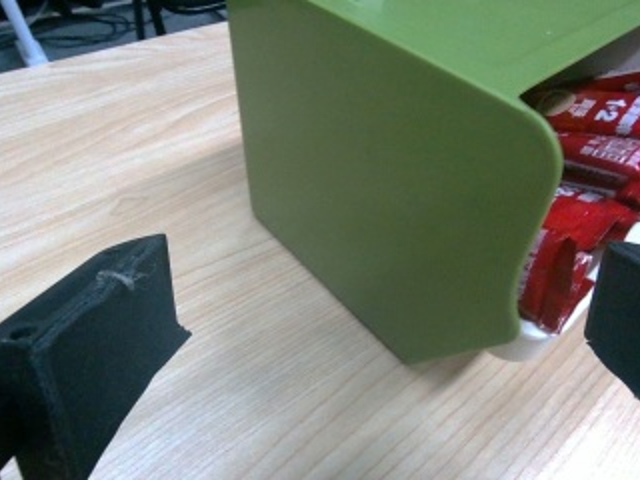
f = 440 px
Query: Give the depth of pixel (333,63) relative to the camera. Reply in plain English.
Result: From where the picture was taken, pixel (333,63) is about 132 millimetres away.
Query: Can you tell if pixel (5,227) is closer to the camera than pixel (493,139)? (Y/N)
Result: N
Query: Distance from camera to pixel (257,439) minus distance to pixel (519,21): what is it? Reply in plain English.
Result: Pixel (257,439) is farther from the camera than pixel (519,21) by 37 millimetres.
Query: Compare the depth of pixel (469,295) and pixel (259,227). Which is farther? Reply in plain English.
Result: Of pixel (469,295) and pixel (259,227), the camera is farther from pixel (259,227).
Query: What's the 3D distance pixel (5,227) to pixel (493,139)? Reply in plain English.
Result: Going straight from pixel (5,227) to pixel (493,139) covers 251 millimetres.
